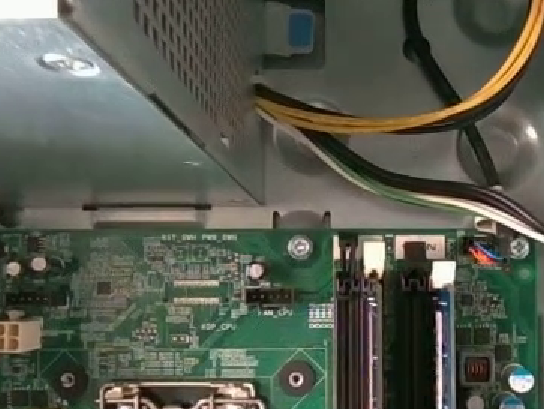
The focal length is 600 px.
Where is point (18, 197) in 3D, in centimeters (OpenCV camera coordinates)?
(-7.8, -0.2, 19.6)

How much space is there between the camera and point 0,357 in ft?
0.66

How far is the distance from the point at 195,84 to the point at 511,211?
0.384 feet

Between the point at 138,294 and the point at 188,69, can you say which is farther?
the point at 138,294

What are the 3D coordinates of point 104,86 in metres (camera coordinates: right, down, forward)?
(-0.022, -0.015, 0.082)

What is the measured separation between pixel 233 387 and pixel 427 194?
3.53 inches

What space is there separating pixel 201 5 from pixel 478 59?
0.405 feet

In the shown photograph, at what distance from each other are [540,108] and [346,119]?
0.252 feet

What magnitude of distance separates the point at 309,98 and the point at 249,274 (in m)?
0.07

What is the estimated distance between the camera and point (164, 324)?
0.650 ft

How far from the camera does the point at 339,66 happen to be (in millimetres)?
213

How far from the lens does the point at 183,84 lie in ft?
0.35

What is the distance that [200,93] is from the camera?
0.12 meters

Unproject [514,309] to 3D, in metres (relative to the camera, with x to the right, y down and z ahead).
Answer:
(0.080, 0.034, 0.187)

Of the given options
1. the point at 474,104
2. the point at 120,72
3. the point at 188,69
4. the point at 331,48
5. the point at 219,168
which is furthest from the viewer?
the point at 331,48

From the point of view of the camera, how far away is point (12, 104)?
0.304 feet

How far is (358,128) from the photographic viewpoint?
178 millimetres

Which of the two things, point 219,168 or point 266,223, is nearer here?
point 219,168

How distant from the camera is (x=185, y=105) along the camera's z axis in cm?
10.6

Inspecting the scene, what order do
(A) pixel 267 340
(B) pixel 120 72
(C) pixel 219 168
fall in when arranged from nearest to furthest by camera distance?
(B) pixel 120 72, (C) pixel 219 168, (A) pixel 267 340

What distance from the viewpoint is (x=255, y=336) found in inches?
7.65

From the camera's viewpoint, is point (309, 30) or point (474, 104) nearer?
point (474, 104)

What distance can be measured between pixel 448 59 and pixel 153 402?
154mm
